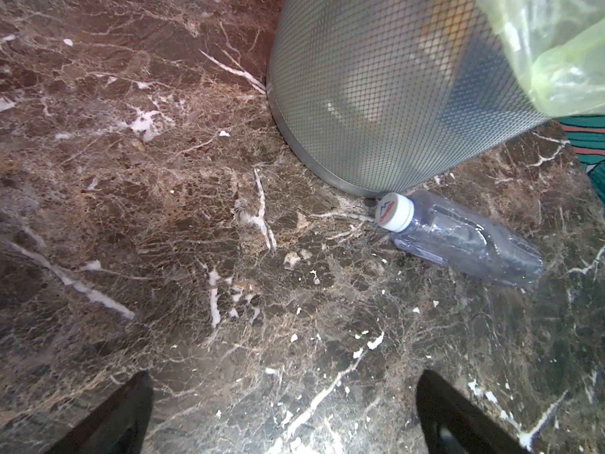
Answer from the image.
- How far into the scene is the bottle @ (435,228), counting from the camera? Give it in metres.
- around 0.236 metres
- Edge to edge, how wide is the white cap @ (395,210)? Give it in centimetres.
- around 3.3 centimetres
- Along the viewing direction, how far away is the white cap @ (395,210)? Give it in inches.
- around 9.3 inches
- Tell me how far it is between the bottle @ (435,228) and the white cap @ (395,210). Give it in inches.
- around 1.5 inches
